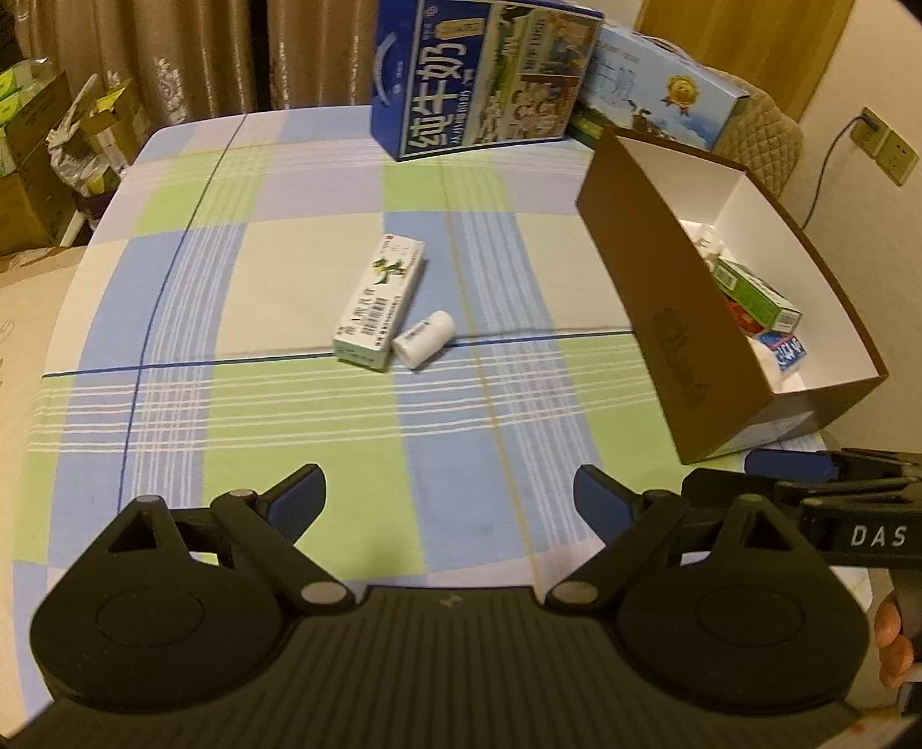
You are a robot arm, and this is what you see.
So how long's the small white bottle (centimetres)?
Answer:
5.3
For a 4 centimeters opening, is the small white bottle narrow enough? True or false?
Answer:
true
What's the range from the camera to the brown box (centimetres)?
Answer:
34.1
